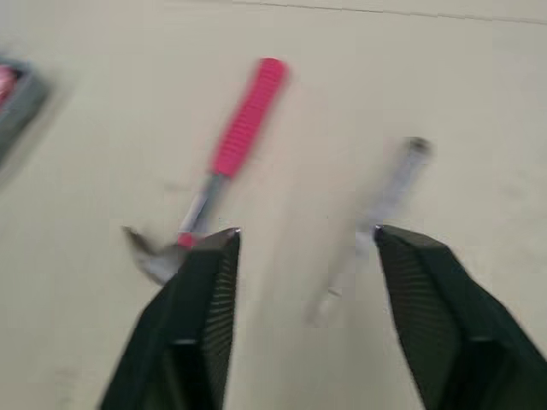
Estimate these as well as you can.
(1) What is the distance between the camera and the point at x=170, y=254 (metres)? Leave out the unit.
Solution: 0.193
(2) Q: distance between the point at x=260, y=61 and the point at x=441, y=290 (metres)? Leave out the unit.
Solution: 0.237
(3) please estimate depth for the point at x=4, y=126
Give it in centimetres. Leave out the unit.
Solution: 25.1
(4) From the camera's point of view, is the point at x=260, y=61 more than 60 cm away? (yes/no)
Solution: no
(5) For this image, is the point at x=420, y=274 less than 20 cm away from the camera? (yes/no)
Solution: yes
